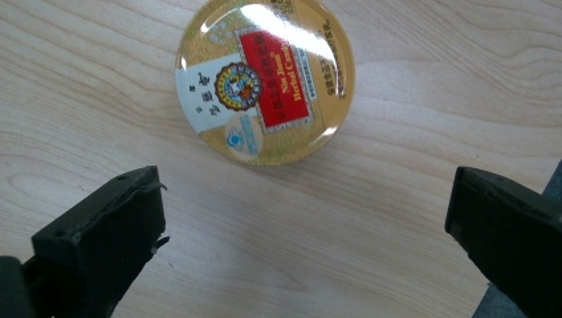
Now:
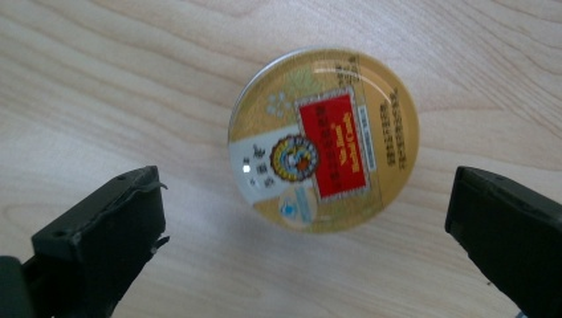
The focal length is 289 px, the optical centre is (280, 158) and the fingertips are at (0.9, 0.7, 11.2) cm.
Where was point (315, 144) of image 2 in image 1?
[257, 72]
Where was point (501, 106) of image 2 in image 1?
[439, 58]
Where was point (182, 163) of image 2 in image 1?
[140, 111]
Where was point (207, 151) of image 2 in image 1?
[164, 99]
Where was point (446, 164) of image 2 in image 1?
[394, 115]
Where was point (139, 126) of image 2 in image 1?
[99, 74]
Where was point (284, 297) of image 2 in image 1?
[243, 261]
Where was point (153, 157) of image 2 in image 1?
[112, 104]
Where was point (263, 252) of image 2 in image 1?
[220, 208]
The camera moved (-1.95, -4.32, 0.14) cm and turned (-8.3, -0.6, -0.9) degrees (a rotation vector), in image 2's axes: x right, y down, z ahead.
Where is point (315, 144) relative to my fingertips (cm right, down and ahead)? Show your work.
Same point in image 1: (257, 72)
Lens distortion: small
Corrected for the turn = (257, 72) rotated by (8.3, 0.6, 0.9) degrees = (261, 24)
Shift in y = 24 − 144 = -120 px
Pixels from centre = 24 − 158 = -134 px
Depth = (focal length × move down − pixels from centre × move ahead) / shift = (289 × (-4.32) − (-134) × 0.14) / (-120) = (-1248.48 − (-18.76)) / (-120) = -1229.72 / (-120) = 10.2 cm
Right of the camera = (x − centre x) × depth / focal length = (315 − 280) × 10.2 / 289 = 1.2 cm
Down from the camera = (y − centre y) × depth / focal length = (144 − 158) × 10.2 / 289 = -0.5 cm
From the fingertips = (right, down, depth) − fingertips = (1.2, -0.5, 10.2) − (0.9, 0.7, 11.2) = (0.3, -1.2, -1.0) cm
Between the fingers? maybe
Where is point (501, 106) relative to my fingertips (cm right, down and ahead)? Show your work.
Same point in image 1: (439, 58)
Lens distortion: small
Corrected for the turn = (439, 58) rotated by (8.3, 0.6, 0.9) degrees = (455, 10)
Shift in y = 10 − 106 = -96 px
Pixels from centre = 10 − 158 = -148 px
Depth = (focal length × move down − pixels from centre × move ahead) / shift = (289 × (-4.32) − (-148) × 0.14) / (-96) = (-1248.48 − (-20.72)) / (-96) = -1227.76 / (-96) = 12.8 cm
Right of the camera = (x − centre x) × depth / focal length = (501 − 280) × 12.8 / 289 = 9.8 cm
Down from the camera = (y − centre y) × depth / focal length = (106 − 158) × 12.8 / 289 = -2.3 cm
From the fingertips = (right, down, depth) − fingertips = (9.8, -2.3, 12.8) − (0.9, 0.7, 11.2) = (8.9, -3.0, 1.6) cm
Between the fingers? no
